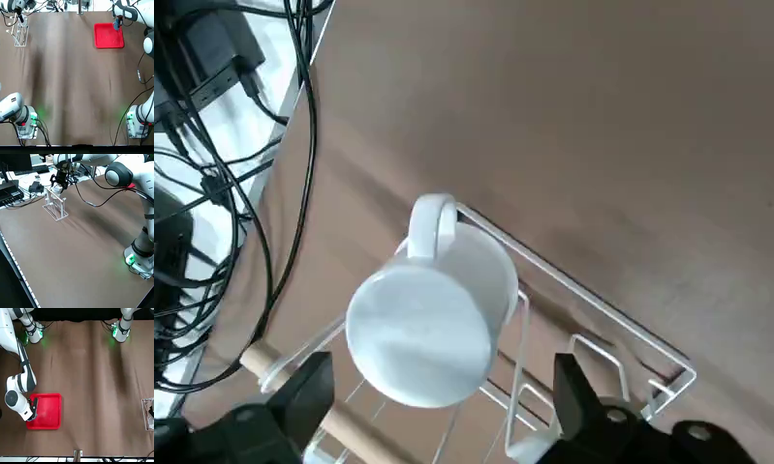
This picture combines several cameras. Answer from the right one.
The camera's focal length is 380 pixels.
**Question:** Quick sanity check: is the white mug located at (430, 324) closer than 3 cm to the end effector tips? Reply YES or NO.
**Answer:** YES

